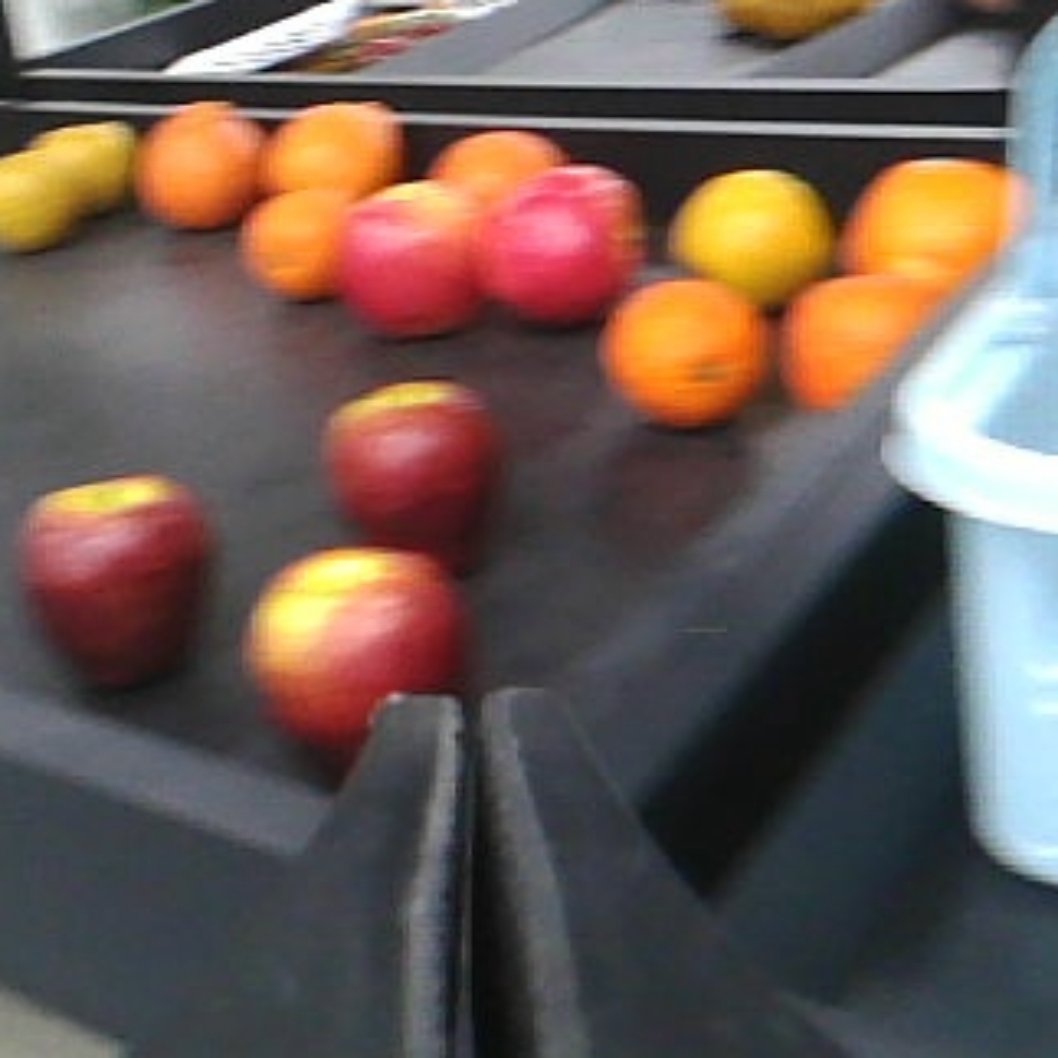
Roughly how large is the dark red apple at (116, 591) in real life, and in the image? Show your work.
Real size ≈ 8.1 cm
Opposite edges: (116, 479), (116, 686)
Apparent size = 686 - 479 = 207 px
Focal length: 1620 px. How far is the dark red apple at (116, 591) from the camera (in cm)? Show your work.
Depth = focal length × real size / apparent size = 1620 × 8.1 / 207 = 63.4 cm
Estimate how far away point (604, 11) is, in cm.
188.1
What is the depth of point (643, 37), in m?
1.72
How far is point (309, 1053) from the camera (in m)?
0.07
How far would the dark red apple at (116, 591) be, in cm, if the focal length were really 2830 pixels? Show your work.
Depth = focal length × real size / apparent size = 2830 × 8.1 / 207 = 110.7 cm
